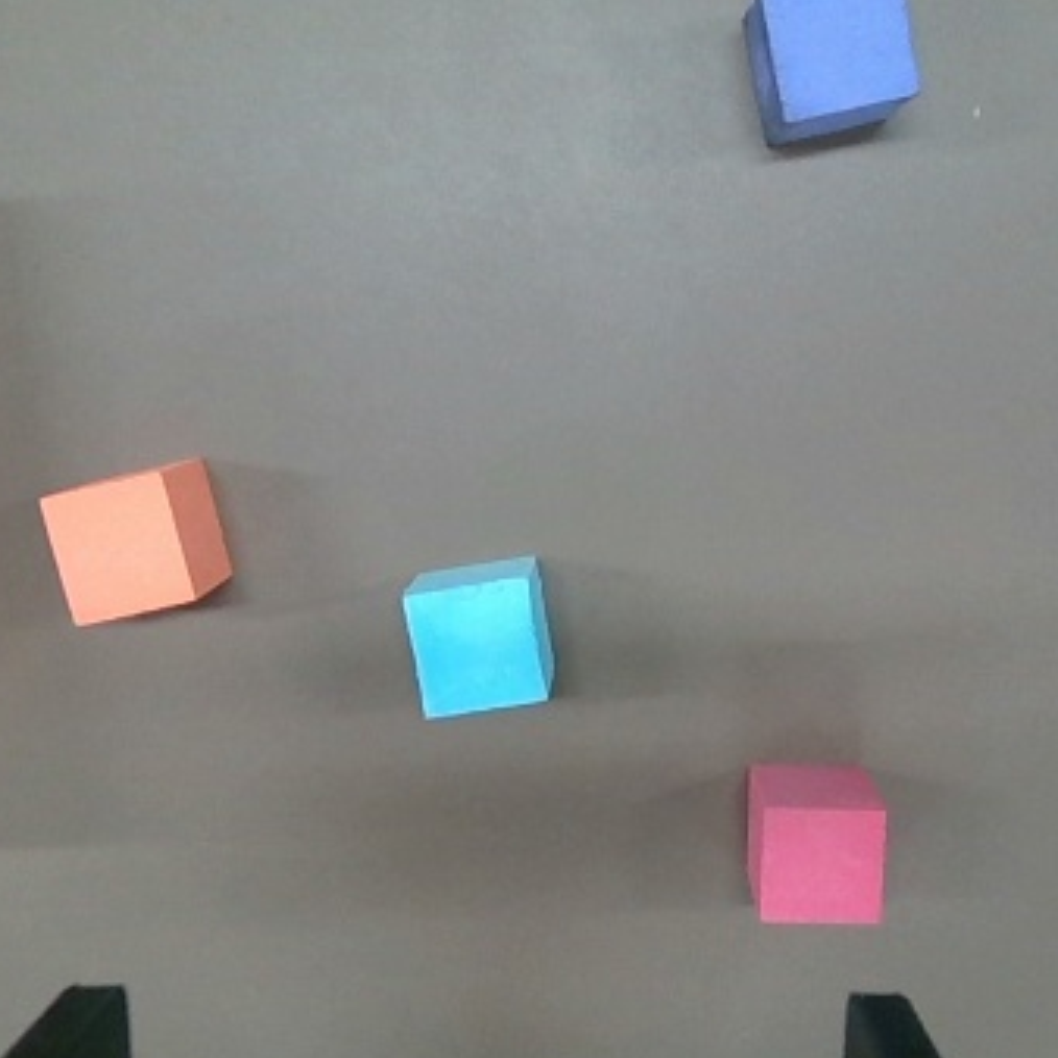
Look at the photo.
will need to grip the sky-blue block at (480,640), how wide is it
[millimetres] A rough figure will do.
61 mm
Distance between the sky-blue block at (480,640) and the resting blue block at (834,70) please
[millimetres] A rough figure will do.
290 mm
Camera distance of the sky-blue block at (480,640) in millimetres? A rough figure will do.
554 mm
